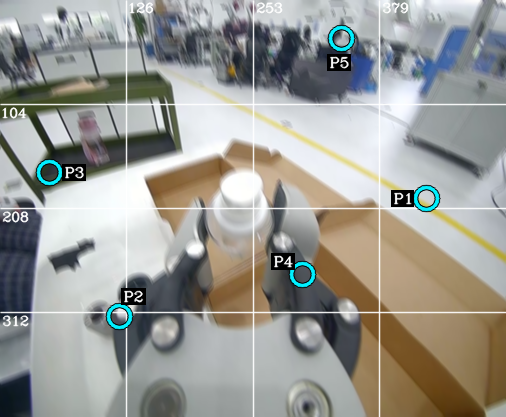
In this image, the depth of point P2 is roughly 64 mm.
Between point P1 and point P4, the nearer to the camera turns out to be point P4.
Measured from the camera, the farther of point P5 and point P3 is point P5.
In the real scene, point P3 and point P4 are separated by 1267 mm, point to point.
